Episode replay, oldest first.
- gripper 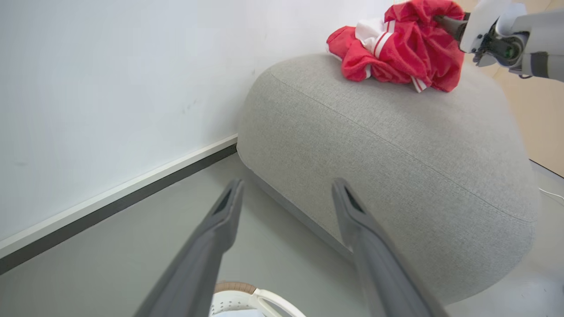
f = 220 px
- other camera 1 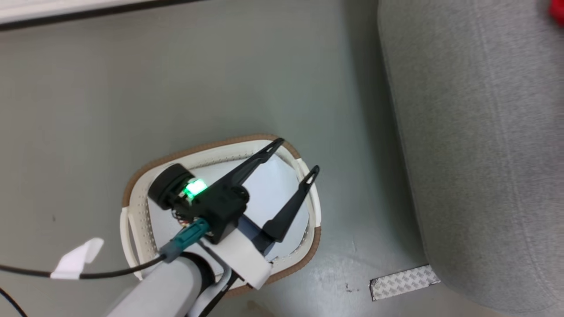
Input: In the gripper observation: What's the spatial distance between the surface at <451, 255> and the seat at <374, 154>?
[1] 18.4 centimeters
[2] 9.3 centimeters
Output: [1] 18.4 centimeters
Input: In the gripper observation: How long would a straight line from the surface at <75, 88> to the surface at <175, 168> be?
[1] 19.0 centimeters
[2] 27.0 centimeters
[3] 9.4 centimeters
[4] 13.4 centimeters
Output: [2] 27.0 centimeters
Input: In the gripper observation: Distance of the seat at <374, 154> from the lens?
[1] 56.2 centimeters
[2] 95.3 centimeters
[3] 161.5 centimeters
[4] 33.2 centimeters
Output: [4] 33.2 centimeters
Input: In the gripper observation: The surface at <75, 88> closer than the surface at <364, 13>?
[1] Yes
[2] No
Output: [1] Yes
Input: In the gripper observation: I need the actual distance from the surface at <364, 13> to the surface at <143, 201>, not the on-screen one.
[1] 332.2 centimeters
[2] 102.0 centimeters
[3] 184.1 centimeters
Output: [2] 102.0 centimeters
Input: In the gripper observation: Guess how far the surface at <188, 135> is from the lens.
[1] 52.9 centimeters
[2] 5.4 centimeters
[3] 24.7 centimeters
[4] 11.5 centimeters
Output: [1] 52.9 centimeters
